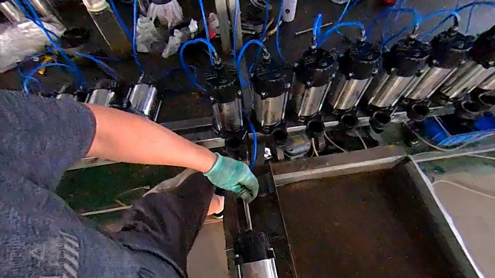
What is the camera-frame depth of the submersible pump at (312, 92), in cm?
67.7
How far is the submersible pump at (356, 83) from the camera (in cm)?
67.2
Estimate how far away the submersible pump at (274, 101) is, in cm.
68.5
